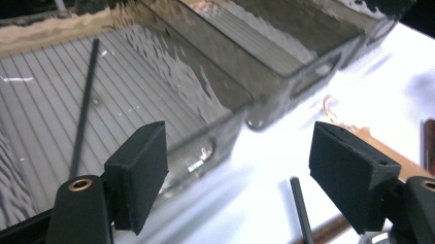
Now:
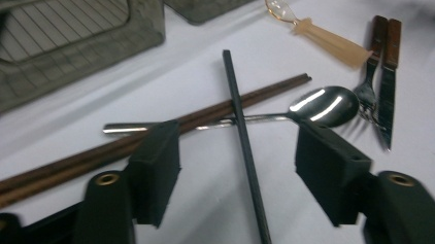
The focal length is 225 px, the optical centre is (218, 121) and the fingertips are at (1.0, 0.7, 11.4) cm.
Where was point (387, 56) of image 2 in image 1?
out of view
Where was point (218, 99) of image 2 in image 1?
[288, 233]
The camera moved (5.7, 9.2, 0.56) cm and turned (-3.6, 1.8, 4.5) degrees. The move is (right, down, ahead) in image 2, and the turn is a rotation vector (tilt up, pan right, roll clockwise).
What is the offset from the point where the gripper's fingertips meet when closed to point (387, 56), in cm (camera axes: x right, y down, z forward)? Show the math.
Match in image 1: out of view, so can't triangulate
Depth: about 23.1 cm
Right of the camera: about 17.5 cm
Down from the camera: about -6.8 cm
From the fingertips = (right, down, depth) - fingertips = (17.5, -6.8, 23.1) - (1.0, 0.7, 11.4) = (16.5, -7.5, 11.7) cm
Would closing now pinch that exact spot? no
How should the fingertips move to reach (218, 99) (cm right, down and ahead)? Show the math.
Match in image 1: (288, 233)
Lens distortion: small
With the camera's turn undone = (288, 233) rotated by (3.6, -1.8, -4.5) degrees = (286, 210)
Parallax in y = 210 - 99 = 111 px
Pixels from centre = 210 - 121 = 89 px
Depth = (focal length * move down - pixels from centre * move ahead) / parallax = (225 * 9.2 - 89 * 0.56) / 111 = (2070 - 49.84) / 111 = 2020.16 / 111 = 18.2 cm
Right of the camera = (x - centre x) * depth / focal length = (218 - 218) * 18.2 / 225 = 0.0 cm
Down from the camera = (y - centre y) * depth / focal length = (99 - 121) * 18.2 / 225 = -1.8 cm
From the fingertips = (right, down, depth) - fingertips = (0.0, -1.8, 18.2) - (1.0, 0.7, 11.4) = (-1.0, -2.5, 6.8) cm
Would closing now pinch that exact spot? no
